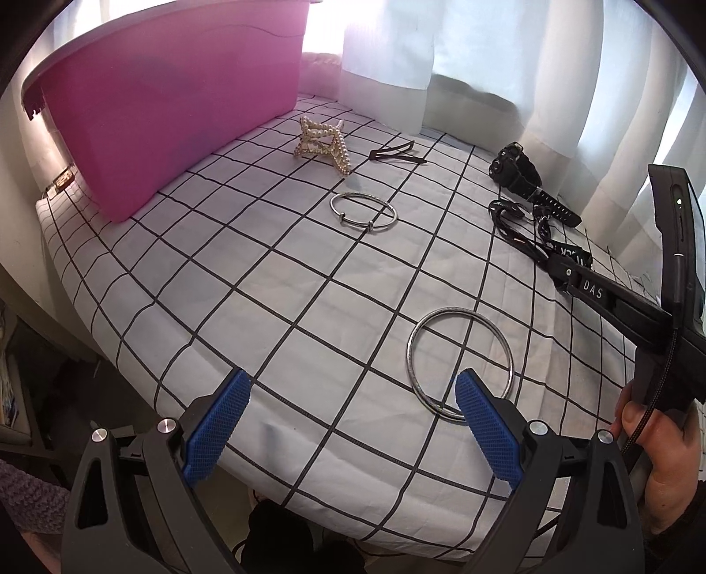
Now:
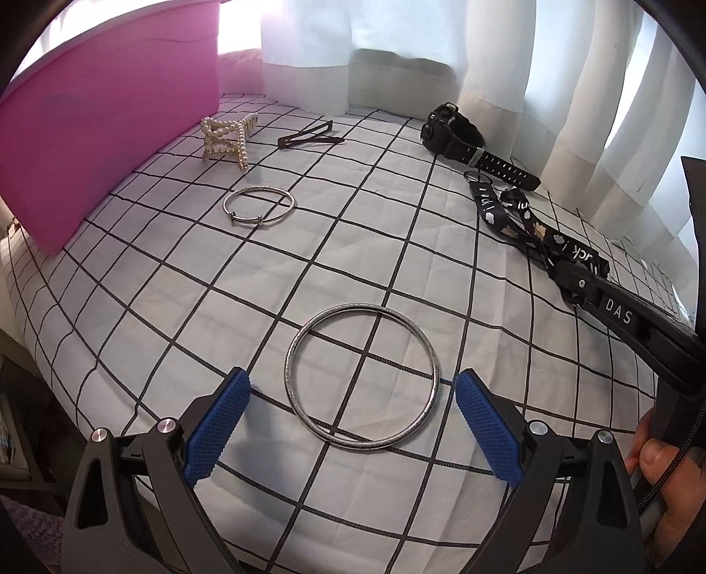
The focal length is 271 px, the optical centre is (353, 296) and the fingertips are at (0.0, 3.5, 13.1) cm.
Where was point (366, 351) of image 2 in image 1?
[465, 345]
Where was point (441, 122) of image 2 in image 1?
[511, 160]
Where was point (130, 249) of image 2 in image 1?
[228, 230]
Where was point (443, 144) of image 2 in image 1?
[509, 179]
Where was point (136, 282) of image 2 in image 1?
[241, 263]
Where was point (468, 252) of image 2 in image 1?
[530, 277]
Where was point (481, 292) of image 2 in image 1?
[539, 309]
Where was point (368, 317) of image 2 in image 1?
[464, 319]
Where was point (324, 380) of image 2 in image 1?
[435, 366]
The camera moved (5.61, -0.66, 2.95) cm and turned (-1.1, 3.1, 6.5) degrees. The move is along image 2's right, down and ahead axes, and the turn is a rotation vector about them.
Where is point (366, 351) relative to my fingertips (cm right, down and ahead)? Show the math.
Same point in image 1: (465, 345)
Lens distortion: too large to triangulate
Depth by eye ≈ 12.8 cm
Right of the camera = (x - centre x) × depth / focal length = (366 - 353) × 12.8 / 271 = 0.6 cm
Down from the camera = (y - centre y) × depth / focal length = (351 - 296) × 12.8 / 271 = 2.6 cm
Offset = (right, down, depth) - fingertips = (0.6, 2.6, 12.8) - (0.0, 3.5, 13.1) = (0.6, -0.9, -0.3) cm
Is that point where the fingertips would close? yes
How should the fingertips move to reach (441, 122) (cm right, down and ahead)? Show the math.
Same point in image 1: (511, 160)
Lens distortion: too large to triangulate
Depth by eye ≈ 19.9 cm
Right of the camera ≈ 8.0 cm
Down from the camera ≈ -15.7 cm
Offset = (right, down, depth) - fingertips = (8.0, -15.7, 19.9) - (0.0, 3.5, 13.1) = (8.0, -19.2, 6.8) cm
Is that point where the fingertips would close? no
